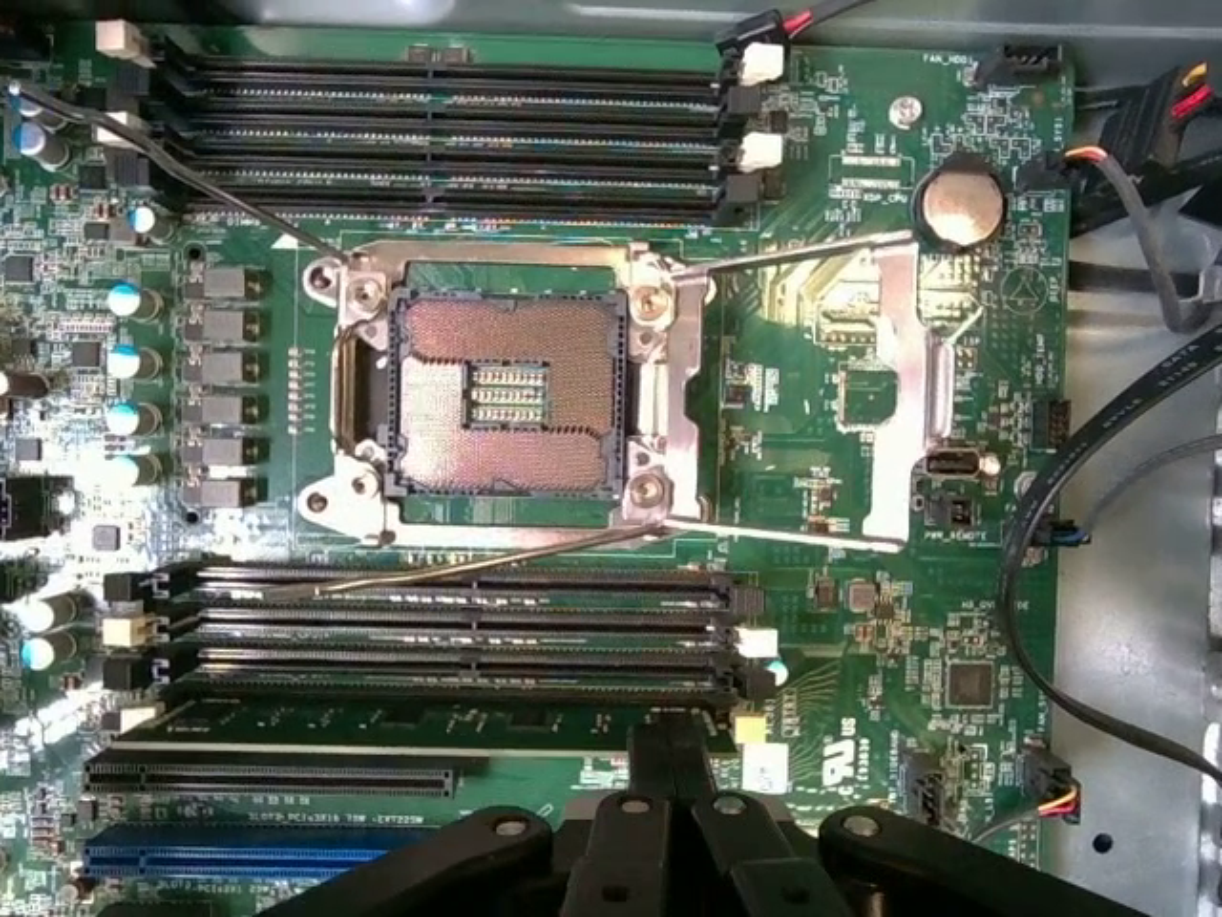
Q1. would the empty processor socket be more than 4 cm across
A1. yes

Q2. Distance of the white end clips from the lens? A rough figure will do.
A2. Estimated at 17 cm.

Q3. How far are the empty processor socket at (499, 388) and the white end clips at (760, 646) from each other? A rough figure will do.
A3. Best guess: 9 cm.

